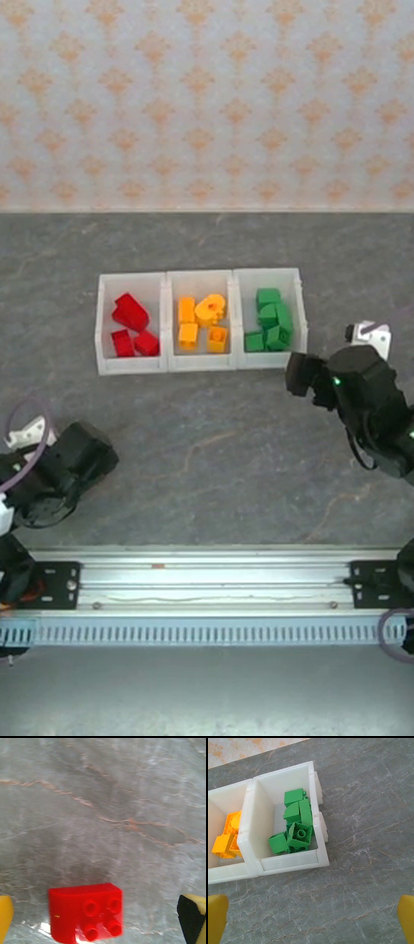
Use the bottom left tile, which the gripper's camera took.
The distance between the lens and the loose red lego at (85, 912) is 0.10 m.
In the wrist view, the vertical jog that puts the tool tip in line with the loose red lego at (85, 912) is 0.01 m down.
